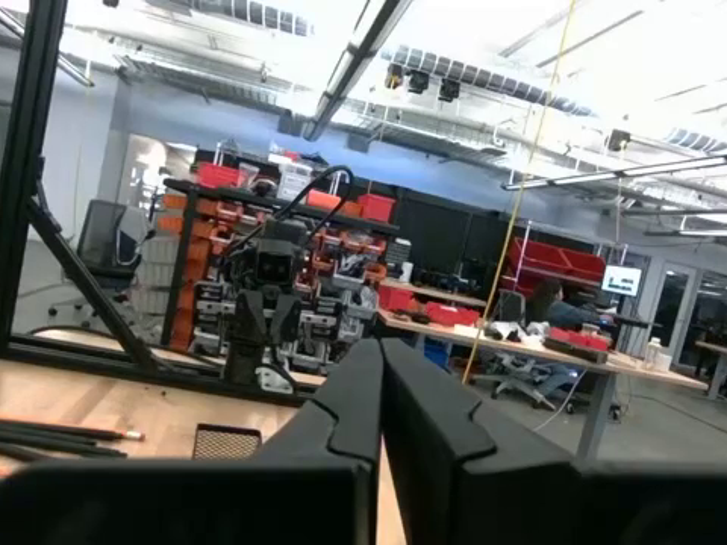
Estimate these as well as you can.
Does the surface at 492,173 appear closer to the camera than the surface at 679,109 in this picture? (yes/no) no
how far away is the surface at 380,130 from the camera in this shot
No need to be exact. 489 cm
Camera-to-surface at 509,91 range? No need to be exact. 392 cm
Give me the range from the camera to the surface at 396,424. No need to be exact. 9 cm
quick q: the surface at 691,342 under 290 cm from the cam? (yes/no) no
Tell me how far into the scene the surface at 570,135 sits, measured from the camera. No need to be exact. 471 cm
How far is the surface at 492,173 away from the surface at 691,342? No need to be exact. 264 cm
